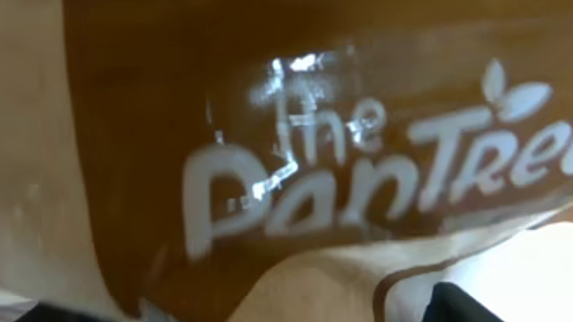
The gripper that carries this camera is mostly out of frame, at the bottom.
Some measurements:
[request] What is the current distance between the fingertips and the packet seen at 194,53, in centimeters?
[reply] Something like 4.5 cm.
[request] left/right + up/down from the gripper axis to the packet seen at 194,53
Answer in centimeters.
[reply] The gripper should go 0.9 cm to the left and 4.3 cm up.
